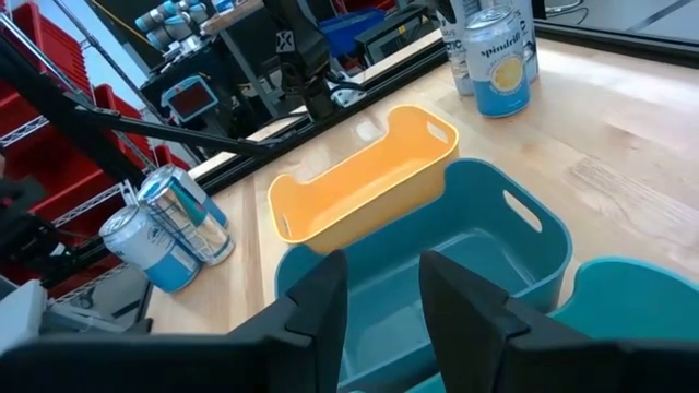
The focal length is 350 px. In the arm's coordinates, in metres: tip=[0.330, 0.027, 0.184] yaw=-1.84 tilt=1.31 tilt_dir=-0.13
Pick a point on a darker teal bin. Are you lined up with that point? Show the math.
Darker teal bin: pixel (635, 301)
Where the gripper would land, going straight down: below the image
Gap right in the image ≈ 0.091 m
Gap up in the image ≈ 0.044 m
Image right, in the arm's axes = (cos(yaw), sin(yaw)) = (cos(-1.84), sin(-1.84)) = (-0.266, -0.964)
Image up, in the arm's axes = (-sin(yaw), cos(yaw)) = (0.964, -0.266)
Move = gap right × image right + gap up × image up = 0.091 × (-0.266, -0.964) + 0.044 × (0.964, -0.266) = (0.018, -0.099) m
New position = tip + move = (0.330, 0.027) + (0.018, -0.099) = (0.348, -0.072) m
Length of the move = √(0.018² + (-0.099)²) = 0.101 m
Lined up (within 0.02 m)? 0.101 ≥ 0.02, so no
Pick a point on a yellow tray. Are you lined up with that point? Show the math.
Yellow tray: pixel (331, 209)
Where the gripper would land, going straight down: below the image
Gap right in the image ≈ -0.133 m
Gap up in the image ≈ 0.289 m
Image right, in the arm's axes = (cos(yaw), sin(yaw)) = (cos(-1.84), sin(-1.84)) = (-0.266, -0.964)
Image up, in the arm's axes = (-sin(yaw), cos(yaw)) = (0.964, -0.266)
Move = gap right × image right + gap up × image up = -0.133 × (-0.266, -0.964) + 0.289 × (0.964, -0.266) = (0.314, 0.051) m
New position = tip + move = (0.330, 0.027) + (0.314, 0.051) = (0.644, 0.078) m
Length of the move = √(0.314² + 0.051²) = 0.318 m
Lined up (within 0.02 m)? 0.318 ≥ 0.02, so no
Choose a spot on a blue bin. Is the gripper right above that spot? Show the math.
Blue bin: pixel (466, 225)
Where the gripper would land, going straight down: below the image
Gap right in the image ≈ 0.021 m
Gap up in the image ≈ 0.179 m
Image right, in the arm's axes = (cos(yaw), sin(yaw)) = (cos(-1.84), sin(-1.84)) = (-0.266, -0.964)
Image up, in the arm's axes = (-sin(yaw), cos(yaw)) = (0.964, -0.266)
Move = gap right × image right + gap up × image up = 0.021 × (-0.266, -0.964) + 0.179 × (0.964, -0.266) = (0.167, -0.068) m
New position = tip + move = (0.330, 0.027) + (0.167, -0.068) = (0.497, -0.041) m
Length of the move = √(0.167² + (-0.068)²) = 0.180 m
Lined up (within 0.02 m)? 0.180 ≥ 0.02, so no
